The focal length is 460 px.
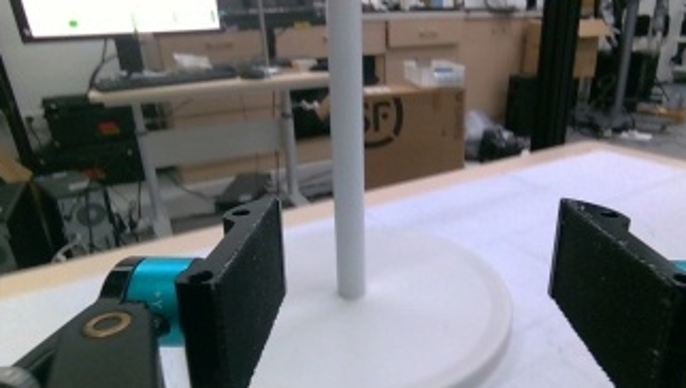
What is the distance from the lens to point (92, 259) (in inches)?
16.19

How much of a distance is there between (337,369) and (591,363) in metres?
0.143

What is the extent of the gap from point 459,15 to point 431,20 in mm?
204

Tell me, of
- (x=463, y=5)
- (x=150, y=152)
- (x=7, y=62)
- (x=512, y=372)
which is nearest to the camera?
(x=512, y=372)

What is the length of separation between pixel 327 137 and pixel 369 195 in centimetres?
226.2

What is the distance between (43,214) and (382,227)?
1559mm

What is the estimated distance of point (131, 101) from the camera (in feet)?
4.746

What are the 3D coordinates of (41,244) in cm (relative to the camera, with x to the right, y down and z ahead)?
(-94.2, 15.8, 150.7)

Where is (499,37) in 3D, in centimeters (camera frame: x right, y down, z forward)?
(105.2, -104.9, 306.0)

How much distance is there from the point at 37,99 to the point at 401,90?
2.008 metres

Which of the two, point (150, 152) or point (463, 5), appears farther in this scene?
point (463, 5)

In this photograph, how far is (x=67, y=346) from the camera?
2.45 inches

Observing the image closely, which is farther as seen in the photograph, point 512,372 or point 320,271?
point 320,271

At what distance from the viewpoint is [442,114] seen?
6.445 ft

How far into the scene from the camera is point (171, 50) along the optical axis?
2.358 m

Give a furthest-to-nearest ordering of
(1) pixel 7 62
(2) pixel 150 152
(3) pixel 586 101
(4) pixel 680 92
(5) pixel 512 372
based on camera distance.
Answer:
(4) pixel 680 92
(3) pixel 586 101
(1) pixel 7 62
(2) pixel 150 152
(5) pixel 512 372

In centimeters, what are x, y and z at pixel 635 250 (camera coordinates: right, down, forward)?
(4.9, 0.9, 7.4)

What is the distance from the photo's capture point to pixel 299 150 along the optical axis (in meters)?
2.705

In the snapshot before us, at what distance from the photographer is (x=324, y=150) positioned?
274.7 centimetres

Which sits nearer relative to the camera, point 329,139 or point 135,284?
point 135,284

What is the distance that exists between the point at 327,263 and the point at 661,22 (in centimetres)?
409.1

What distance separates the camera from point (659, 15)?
331.7 cm

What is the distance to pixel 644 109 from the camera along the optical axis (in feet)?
11.194
